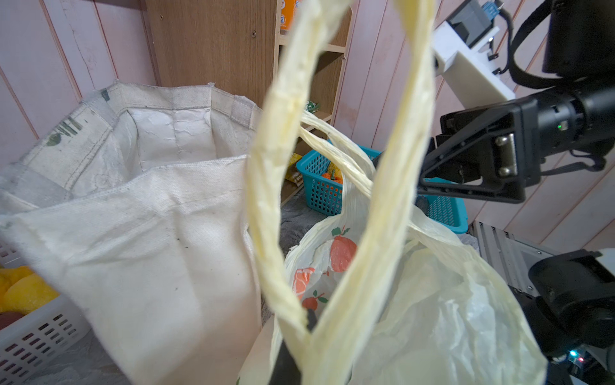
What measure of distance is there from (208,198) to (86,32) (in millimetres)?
450

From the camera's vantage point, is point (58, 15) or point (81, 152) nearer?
point (81, 152)

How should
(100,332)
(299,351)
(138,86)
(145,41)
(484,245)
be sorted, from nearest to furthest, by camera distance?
(299,351)
(100,332)
(138,86)
(145,41)
(484,245)

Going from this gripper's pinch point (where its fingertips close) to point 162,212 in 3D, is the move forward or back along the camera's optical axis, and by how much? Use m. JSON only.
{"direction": "forward", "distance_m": 0.045}

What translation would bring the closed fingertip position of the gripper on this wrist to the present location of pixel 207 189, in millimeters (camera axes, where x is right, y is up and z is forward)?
(-63, 57, 52)

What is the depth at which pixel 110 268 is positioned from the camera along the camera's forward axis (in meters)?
0.13

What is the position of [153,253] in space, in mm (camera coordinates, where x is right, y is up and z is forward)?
(-102, -35, 148)

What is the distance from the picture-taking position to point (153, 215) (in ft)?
0.44

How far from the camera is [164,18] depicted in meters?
0.36

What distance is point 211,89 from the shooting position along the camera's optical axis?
0.33 meters

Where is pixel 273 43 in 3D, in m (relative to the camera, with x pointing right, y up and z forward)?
(-0.037, 0.198, 0.294)

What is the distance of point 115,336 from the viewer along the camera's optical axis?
0.14 m

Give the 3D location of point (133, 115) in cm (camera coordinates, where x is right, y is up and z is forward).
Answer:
(-23.0, 10.8, 29.6)

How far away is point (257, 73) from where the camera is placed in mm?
324

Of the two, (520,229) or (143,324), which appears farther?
(520,229)

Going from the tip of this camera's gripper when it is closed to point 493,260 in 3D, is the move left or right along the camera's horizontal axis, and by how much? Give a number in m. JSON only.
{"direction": "right", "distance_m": 0.440}

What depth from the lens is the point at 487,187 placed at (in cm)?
16.3

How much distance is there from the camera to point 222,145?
350 millimetres

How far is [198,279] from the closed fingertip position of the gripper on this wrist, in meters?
0.12

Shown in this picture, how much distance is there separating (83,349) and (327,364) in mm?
357

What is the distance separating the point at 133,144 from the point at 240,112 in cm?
14.5

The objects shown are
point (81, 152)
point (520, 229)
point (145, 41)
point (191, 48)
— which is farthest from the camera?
point (520, 229)

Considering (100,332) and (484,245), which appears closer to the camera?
(100,332)

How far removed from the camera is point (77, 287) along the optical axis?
108 millimetres

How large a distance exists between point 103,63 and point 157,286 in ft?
1.48

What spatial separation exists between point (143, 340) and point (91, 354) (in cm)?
18.4

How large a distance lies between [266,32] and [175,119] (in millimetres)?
175
